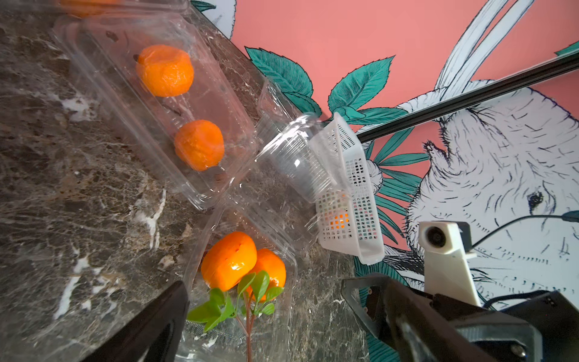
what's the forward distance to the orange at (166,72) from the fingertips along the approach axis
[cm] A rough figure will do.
17 cm

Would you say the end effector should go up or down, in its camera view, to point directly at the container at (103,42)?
up

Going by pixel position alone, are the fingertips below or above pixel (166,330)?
above

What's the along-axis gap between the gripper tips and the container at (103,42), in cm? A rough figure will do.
19 cm

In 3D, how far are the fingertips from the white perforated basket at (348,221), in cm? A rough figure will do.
37 cm

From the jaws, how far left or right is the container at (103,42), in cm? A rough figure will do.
left: 19 cm

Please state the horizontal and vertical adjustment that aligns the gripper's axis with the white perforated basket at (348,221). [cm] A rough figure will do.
right: 14 cm, then down: 19 cm

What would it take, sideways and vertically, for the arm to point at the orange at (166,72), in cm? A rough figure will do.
left: 12 cm, then up: 8 cm

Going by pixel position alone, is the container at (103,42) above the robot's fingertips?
yes

